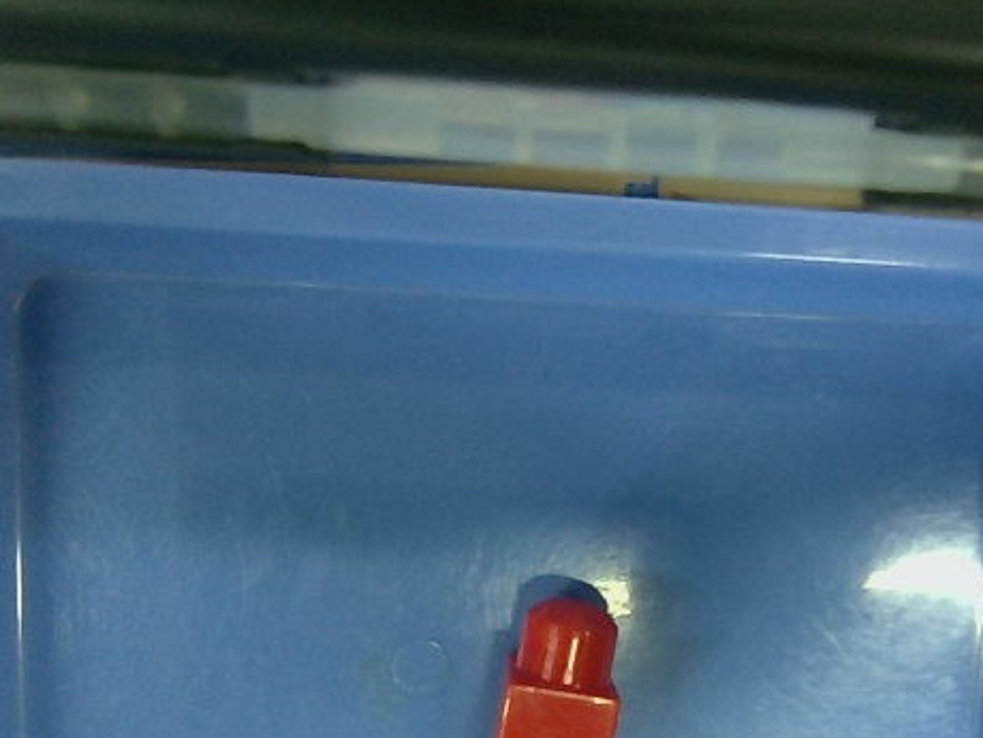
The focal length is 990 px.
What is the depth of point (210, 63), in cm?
10.9
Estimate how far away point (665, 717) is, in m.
0.298
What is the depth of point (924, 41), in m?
0.111
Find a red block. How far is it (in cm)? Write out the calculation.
Pixel: (558, 719)
Edge pixels: (502, 701), (616, 722)
Apparent span = sqrt((616 - 502)^2 + (722 - 701)^2) = 116 px
Physical span: about 3.1 cm
Distance from the camera = focal length * physical span / apparent span = 990 * 3.1 / 116 = 26.5 cm
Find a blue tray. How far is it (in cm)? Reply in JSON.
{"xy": [268, 437], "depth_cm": 27.8}
